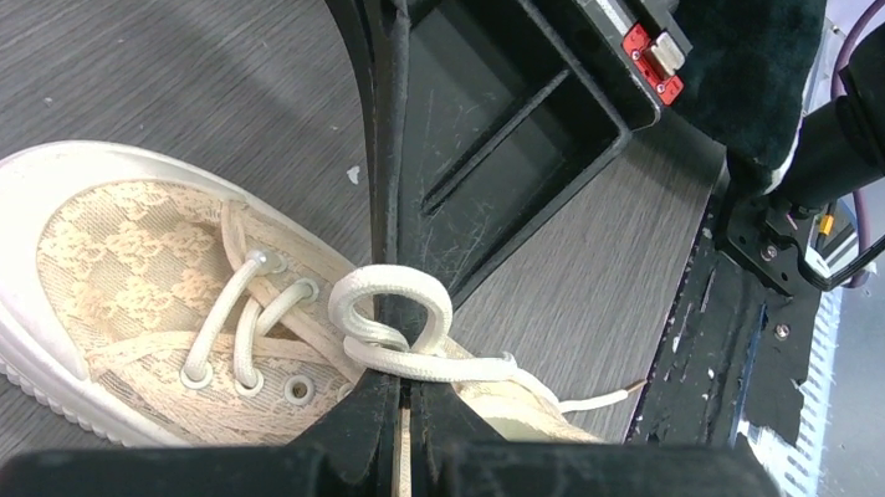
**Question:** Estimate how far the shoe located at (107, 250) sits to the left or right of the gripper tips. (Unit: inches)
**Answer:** 4 in to the left.

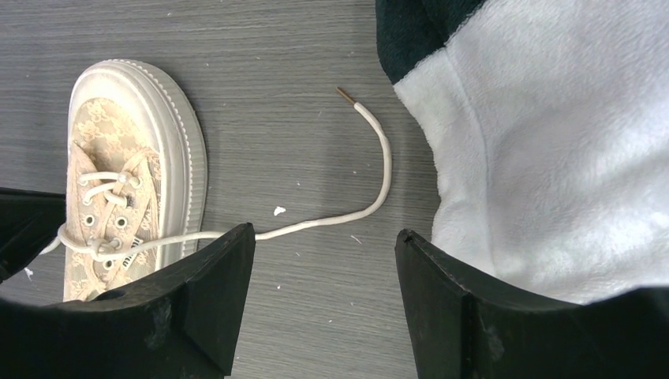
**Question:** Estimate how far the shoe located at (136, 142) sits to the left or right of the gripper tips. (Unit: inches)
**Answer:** 5 in to the left.

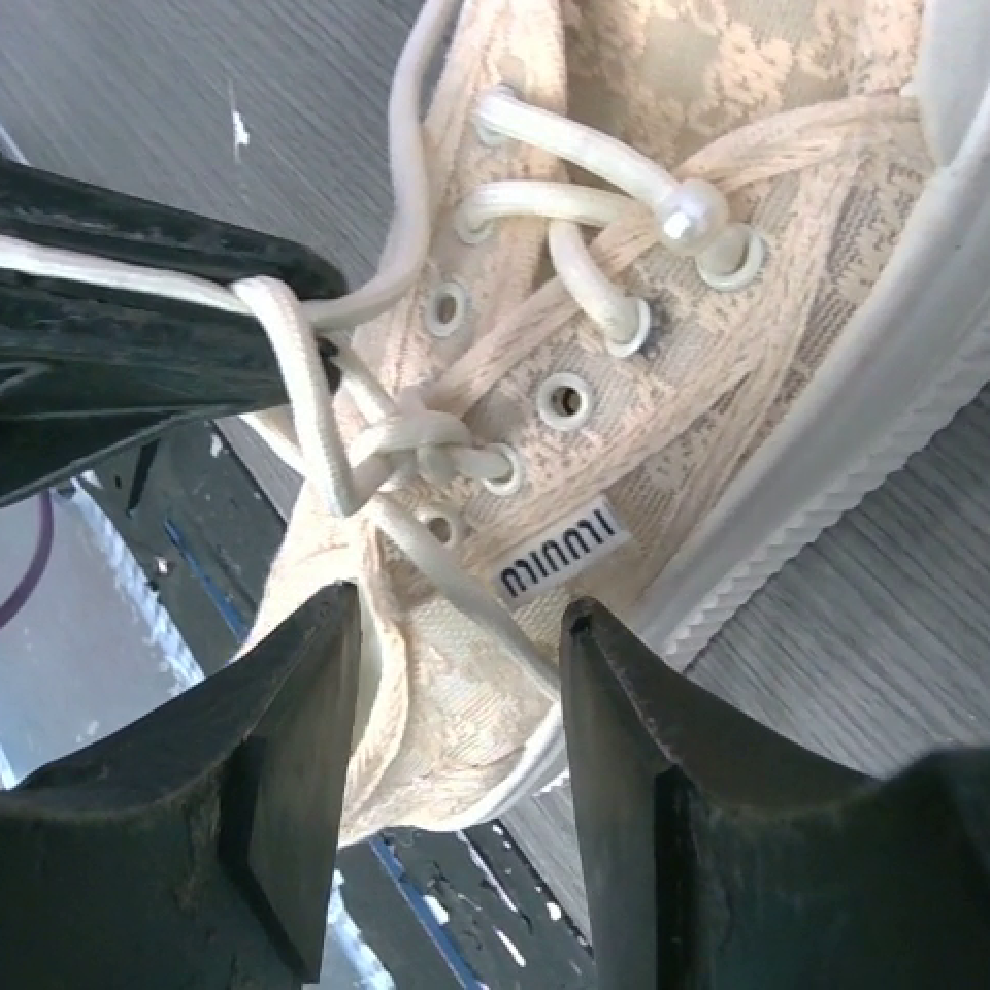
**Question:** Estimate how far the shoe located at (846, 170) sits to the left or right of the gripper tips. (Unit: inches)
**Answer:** 2 in to the right.

